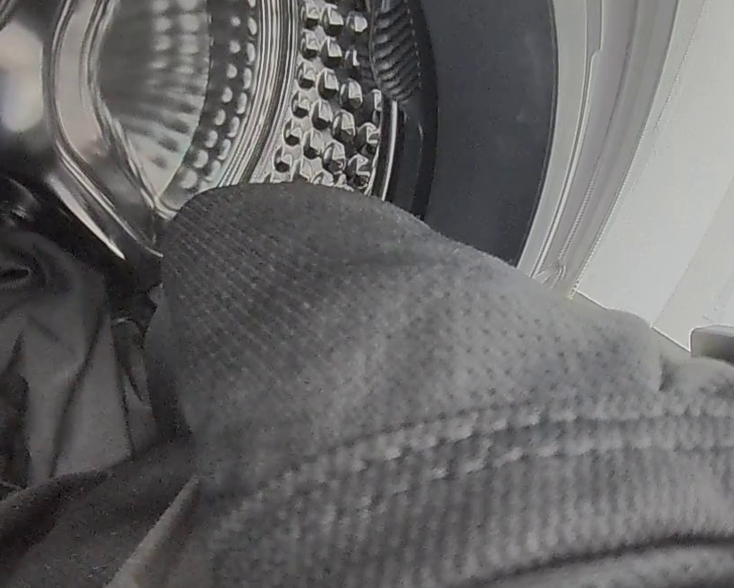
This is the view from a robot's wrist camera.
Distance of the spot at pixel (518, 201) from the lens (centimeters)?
~15.2 centimeters
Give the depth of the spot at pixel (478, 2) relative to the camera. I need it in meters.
~0.098 meters
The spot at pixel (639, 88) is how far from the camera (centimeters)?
~16.6 centimeters
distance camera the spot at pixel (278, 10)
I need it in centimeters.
~34.3 centimeters
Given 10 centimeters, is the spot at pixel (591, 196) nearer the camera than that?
no
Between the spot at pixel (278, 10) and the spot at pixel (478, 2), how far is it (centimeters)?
~31.7 centimeters
